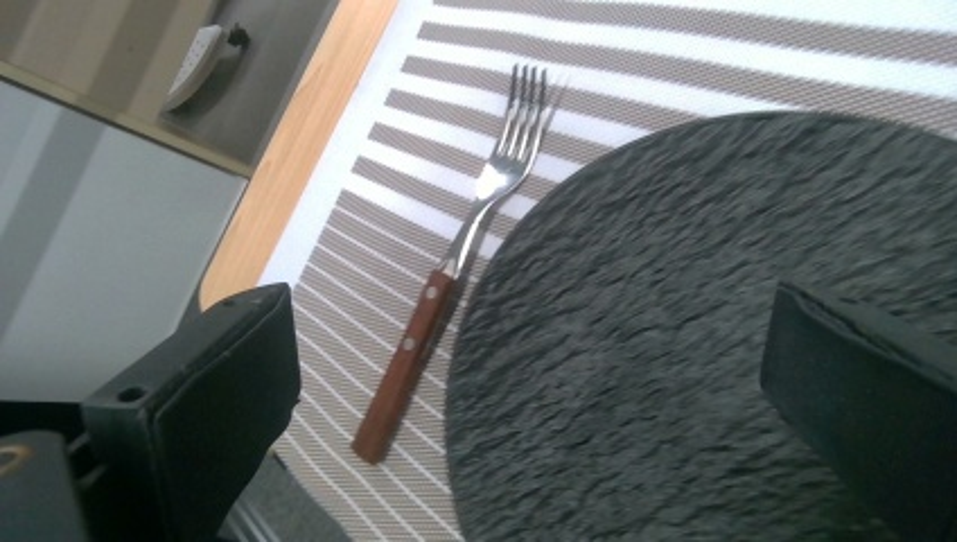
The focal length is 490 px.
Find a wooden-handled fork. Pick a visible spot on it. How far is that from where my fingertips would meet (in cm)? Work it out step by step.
Where the fingertips would meet: pixel (521, 303), depth ~ 11.4 cm
Wooden-handled fork: pixel (475, 226), depth ~ 24.2 cm
Forward = object depth - fingertip depth = 24.2 - 11.4 = 12.8 cm
Right of the fingertips ~ -1.2 cm
Down from the fingertips ~ -2.9 cm
Distance = sqrt(forward**2 + right**2 + down**2) = sqrt(12.8**2 + (-1.2)**2 + (-2.9)**2) = 13.2 cm
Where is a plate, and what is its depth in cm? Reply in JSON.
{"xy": [698, 339], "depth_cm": 17.3}
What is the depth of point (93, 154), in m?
1.020
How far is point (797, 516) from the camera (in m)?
0.150
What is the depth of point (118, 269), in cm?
111.5
